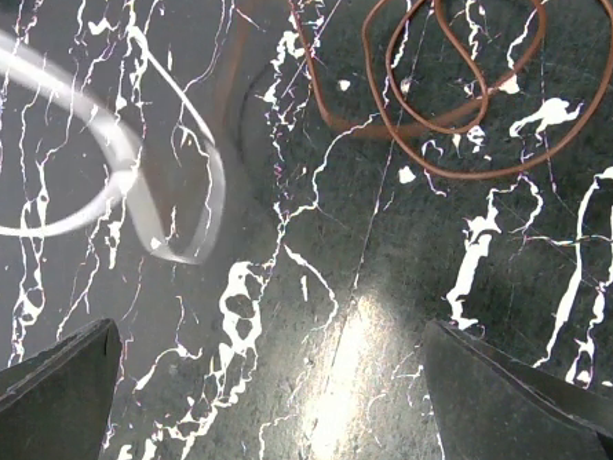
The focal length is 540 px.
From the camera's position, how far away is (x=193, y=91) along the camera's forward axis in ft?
0.897

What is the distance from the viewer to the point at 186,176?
0.273 meters

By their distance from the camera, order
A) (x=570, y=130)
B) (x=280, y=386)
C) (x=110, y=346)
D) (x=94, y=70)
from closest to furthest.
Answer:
(x=110, y=346), (x=570, y=130), (x=280, y=386), (x=94, y=70)

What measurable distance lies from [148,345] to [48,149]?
0.460 ft

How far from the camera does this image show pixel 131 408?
0.283 metres

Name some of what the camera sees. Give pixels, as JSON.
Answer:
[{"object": "coiled brown cable", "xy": [492, 66]}, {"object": "white cable", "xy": [37, 135]}]

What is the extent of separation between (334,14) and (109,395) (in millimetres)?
183

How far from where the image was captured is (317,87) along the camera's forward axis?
0.791ft

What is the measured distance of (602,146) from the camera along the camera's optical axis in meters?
0.189

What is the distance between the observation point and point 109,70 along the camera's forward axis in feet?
0.993

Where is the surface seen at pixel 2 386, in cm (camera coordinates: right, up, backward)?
(-5.4, -2.8, -9.1)

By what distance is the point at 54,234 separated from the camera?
318 mm

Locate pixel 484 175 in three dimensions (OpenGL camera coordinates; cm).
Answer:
(6.6, 2.0, -20.7)

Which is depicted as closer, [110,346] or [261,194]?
[110,346]

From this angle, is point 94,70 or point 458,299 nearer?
point 458,299

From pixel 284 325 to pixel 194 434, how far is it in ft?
0.255

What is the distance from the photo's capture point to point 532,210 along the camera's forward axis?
0.198 metres

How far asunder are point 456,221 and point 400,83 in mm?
61
